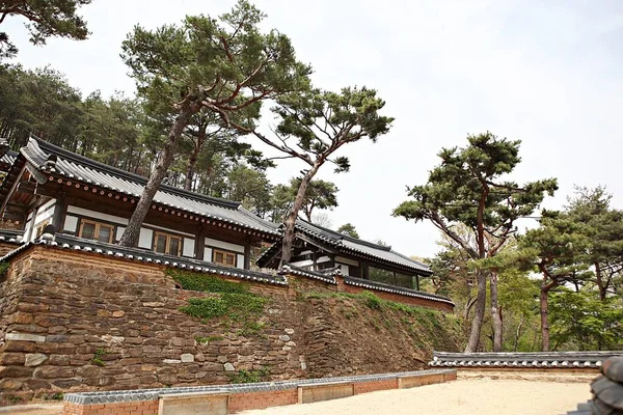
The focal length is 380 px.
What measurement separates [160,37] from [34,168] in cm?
621

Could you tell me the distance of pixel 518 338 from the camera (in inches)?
1137

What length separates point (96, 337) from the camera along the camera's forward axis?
9.32 metres

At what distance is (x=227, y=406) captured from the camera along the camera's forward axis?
23.8 feet

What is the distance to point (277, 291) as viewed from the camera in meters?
14.1

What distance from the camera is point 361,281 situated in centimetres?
1889

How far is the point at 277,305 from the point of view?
1378 cm

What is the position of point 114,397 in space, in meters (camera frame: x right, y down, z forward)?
(-3.10, 3.00, 6.03)

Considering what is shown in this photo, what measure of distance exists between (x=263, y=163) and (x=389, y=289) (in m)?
9.69

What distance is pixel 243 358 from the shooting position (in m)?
11.9

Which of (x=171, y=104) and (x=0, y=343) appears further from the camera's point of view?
(x=171, y=104)

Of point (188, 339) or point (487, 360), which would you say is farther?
point (487, 360)

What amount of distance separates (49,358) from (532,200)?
1845cm

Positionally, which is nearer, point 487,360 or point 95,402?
point 95,402

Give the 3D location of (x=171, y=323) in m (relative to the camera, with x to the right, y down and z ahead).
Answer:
(-3.94, 3.26, 10.78)

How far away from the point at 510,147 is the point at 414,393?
11.5 meters

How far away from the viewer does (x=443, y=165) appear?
57.4 feet

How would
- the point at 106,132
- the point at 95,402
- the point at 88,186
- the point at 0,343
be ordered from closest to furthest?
the point at 95,402 → the point at 0,343 → the point at 88,186 → the point at 106,132

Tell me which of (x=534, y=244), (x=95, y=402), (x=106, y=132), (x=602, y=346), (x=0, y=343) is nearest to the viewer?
(x=95, y=402)

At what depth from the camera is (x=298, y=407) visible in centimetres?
783

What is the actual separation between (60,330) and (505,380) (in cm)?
1276

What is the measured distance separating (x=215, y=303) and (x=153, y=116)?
18.0 m

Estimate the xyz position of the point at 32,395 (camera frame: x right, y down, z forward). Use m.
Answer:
(-5.80, 3.92, 7.96)
